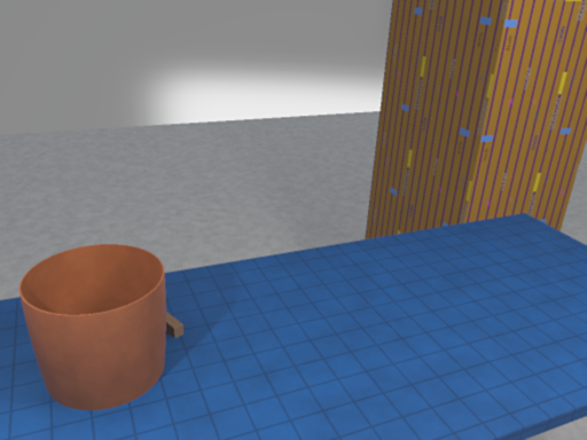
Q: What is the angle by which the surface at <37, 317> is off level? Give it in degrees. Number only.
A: 89
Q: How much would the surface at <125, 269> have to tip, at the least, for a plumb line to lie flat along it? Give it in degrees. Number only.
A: 1
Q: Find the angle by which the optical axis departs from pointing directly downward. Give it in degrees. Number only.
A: 65
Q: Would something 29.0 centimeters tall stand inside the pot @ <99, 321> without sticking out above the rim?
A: No
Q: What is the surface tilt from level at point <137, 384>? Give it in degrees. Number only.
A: 84
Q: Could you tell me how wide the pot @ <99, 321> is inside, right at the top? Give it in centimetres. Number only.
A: 18.8
